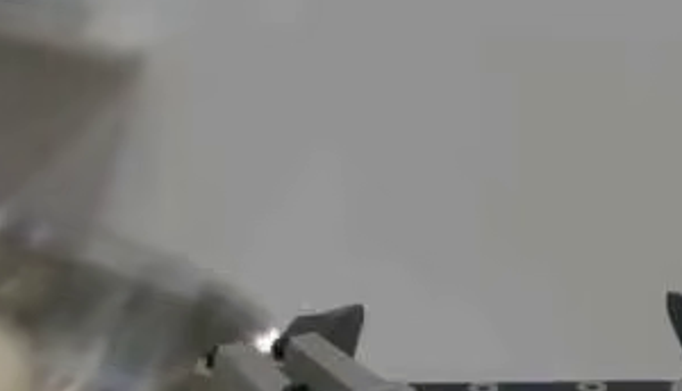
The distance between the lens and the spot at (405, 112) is 67.8 cm.
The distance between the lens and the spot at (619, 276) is 51.7 cm.
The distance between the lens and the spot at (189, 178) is 87.7 cm.
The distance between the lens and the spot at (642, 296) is 50.3 cm.
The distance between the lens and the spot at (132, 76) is 99.1 cm.
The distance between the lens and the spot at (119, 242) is 95.0 cm.
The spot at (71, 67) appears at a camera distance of 109.5 cm.
